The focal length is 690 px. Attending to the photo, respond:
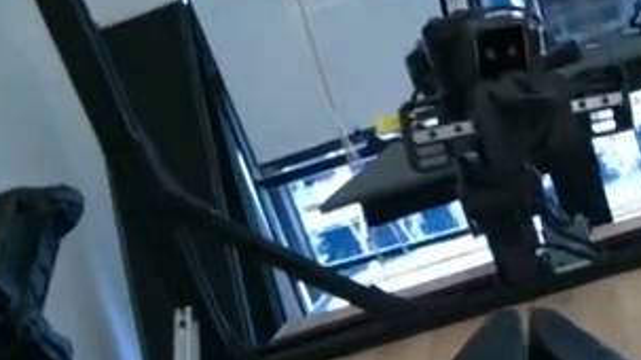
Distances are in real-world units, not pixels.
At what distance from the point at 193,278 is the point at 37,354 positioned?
226mm

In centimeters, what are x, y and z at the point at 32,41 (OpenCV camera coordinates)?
(-117.7, -57.6, 322.1)

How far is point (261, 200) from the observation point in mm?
3268

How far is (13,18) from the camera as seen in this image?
10.352ft

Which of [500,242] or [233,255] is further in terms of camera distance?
[233,255]

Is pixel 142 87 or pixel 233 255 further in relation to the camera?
pixel 142 87

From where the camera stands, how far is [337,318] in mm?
836

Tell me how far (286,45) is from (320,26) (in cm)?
16.9

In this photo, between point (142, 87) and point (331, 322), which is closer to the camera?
point (331, 322)

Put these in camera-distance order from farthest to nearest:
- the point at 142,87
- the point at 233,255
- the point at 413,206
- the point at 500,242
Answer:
the point at 142,87 → the point at 413,206 → the point at 233,255 → the point at 500,242

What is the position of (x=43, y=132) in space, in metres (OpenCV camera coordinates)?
(-1.131, -0.192, 3.185)

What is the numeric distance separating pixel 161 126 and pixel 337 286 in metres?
2.420

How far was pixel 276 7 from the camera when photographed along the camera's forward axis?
300.3 cm

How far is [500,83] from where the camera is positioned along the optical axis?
50.8 cm

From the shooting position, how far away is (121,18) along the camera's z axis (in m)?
3.217

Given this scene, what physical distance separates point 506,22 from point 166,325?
1.702ft

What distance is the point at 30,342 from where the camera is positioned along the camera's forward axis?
33.88 inches

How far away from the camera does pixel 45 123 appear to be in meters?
3.203

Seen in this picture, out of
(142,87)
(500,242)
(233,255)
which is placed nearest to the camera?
(500,242)

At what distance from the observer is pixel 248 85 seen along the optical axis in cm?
311.3

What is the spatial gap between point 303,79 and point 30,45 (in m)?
1.154

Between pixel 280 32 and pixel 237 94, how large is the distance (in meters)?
0.333

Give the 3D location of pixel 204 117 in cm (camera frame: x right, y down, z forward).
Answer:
(-45.7, -25.3, 300.5)
